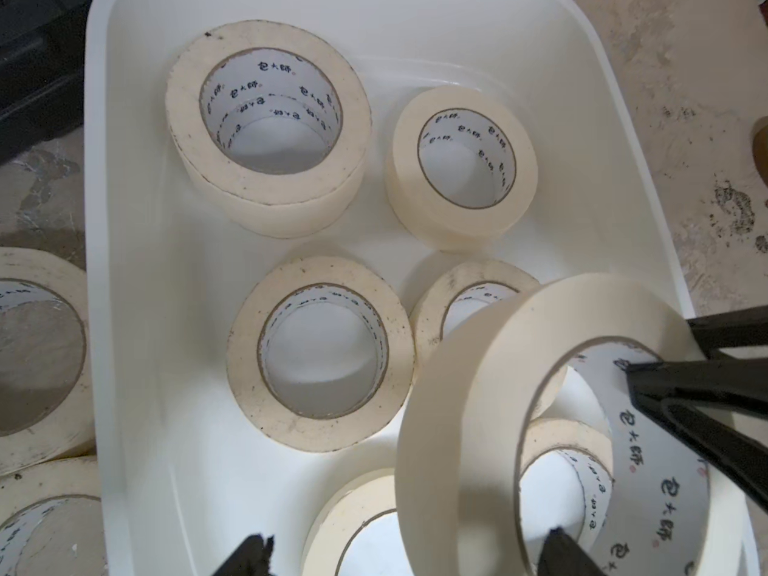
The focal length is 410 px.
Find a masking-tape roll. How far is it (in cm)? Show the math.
Position in the image: (447, 115)
Edges: (401, 112), (513, 224)
Size in the image = √((513 - 401)² + (224 - 112)²) = 158 px
True size ≈ 11.4 cm
Depth = focal length × true size / size in the image = 410 × 11.4 / 158 = 29.6 cm
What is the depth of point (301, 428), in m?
0.241
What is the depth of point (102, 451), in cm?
17.1
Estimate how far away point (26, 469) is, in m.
0.210
